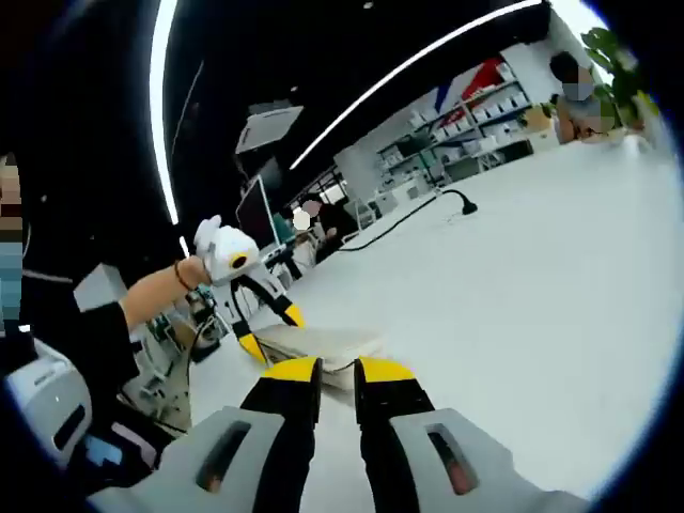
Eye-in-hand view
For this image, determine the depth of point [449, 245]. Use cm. 33.7
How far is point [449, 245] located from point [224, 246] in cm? 33.2
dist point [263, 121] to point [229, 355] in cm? 308.4
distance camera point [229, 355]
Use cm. 40.0
